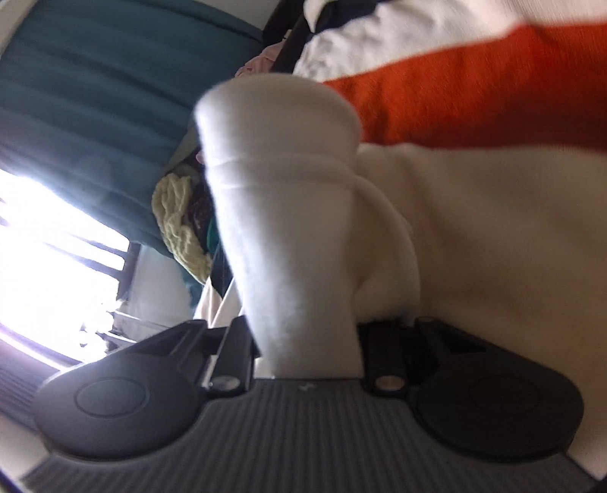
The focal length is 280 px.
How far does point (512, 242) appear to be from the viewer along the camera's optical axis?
86 millimetres

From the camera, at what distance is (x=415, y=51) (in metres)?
0.166

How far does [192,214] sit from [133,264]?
2.428 ft

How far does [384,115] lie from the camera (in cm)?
17.9

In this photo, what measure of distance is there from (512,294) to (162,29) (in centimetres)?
192.6

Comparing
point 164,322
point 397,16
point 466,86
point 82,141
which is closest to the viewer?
point 466,86

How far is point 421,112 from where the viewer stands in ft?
0.488

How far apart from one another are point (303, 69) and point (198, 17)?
159.7 cm

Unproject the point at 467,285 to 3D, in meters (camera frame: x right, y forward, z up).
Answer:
(0.063, 0.100, -0.019)

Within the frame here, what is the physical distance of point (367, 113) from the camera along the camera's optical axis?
0.199 metres

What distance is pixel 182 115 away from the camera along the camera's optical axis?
1.338 metres

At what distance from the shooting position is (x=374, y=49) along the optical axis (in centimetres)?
21.4

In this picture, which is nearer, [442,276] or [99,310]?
[442,276]

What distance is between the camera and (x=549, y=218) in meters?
0.075

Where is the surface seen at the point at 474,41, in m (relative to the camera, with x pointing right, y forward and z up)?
(0.101, 0.120, 0.121)

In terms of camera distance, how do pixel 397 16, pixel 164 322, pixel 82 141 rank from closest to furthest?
1. pixel 397 16
2. pixel 82 141
3. pixel 164 322

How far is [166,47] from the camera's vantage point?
1215 mm

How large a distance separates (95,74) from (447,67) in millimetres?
1796

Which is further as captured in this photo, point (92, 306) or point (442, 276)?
point (92, 306)

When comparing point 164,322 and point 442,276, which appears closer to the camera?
point 442,276

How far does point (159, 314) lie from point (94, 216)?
664 millimetres

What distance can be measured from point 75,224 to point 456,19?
1.939 m

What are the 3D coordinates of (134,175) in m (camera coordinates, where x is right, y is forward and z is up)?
(-0.922, 1.253, 0.327)
